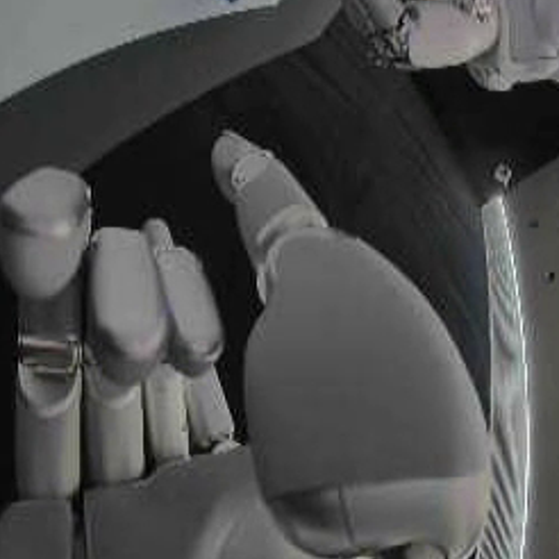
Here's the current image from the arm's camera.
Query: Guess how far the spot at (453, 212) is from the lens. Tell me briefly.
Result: Maybe 185 cm.
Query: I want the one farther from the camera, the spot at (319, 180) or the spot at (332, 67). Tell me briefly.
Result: The spot at (332, 67), by depth.
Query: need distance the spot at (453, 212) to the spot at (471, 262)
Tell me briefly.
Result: Approximately 28 cm.
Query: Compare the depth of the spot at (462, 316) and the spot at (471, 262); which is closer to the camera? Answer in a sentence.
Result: That would be the spot at (462, 316).
